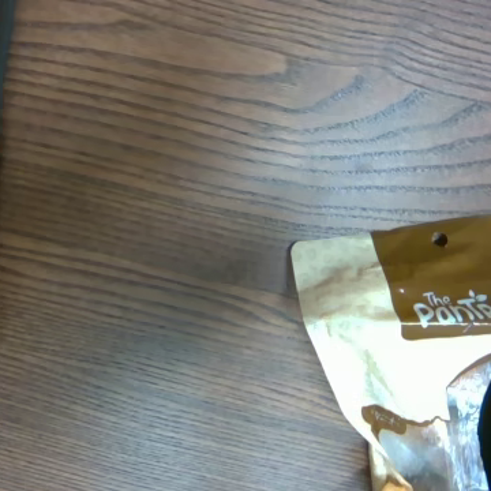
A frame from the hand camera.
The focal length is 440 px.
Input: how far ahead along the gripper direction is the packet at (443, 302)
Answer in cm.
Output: approx. 11.0 cm
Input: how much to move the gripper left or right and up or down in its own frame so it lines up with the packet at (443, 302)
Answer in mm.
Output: right 107 mm and down 46 mm
